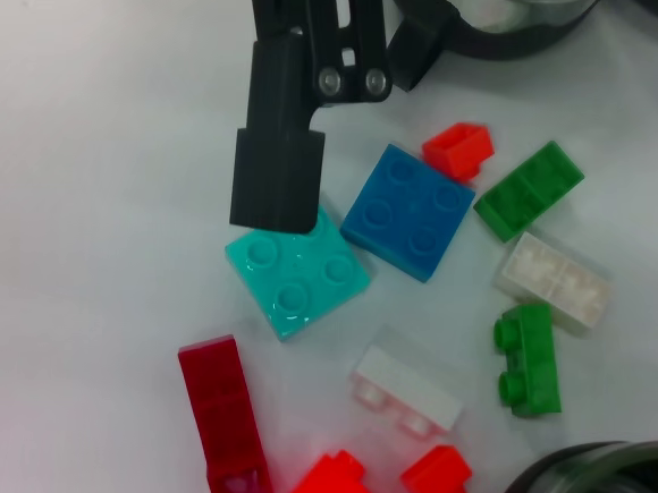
Relative to the camera, the teal block at <297, 278> sits at a depth of 0.199 m.
The width of the blue block at <408, 212> is 0.031 m.
The distance between the camera and the blue block at <408, 212> comes out to 0.206 m.
